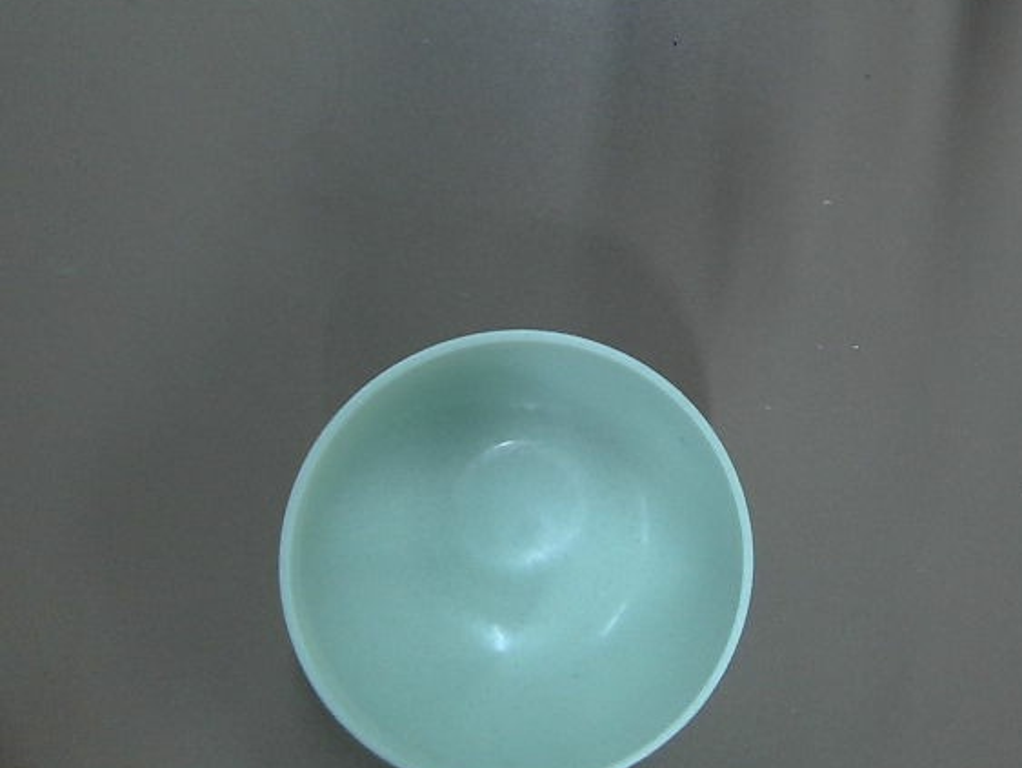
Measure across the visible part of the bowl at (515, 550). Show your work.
Real size: about 13.5 cm
Edges: (280, 559), (751, 559)
Size in the image = 751 - 280 = 471 px
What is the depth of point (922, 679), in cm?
31.0
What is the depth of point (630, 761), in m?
0.24
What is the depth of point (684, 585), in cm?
26.7
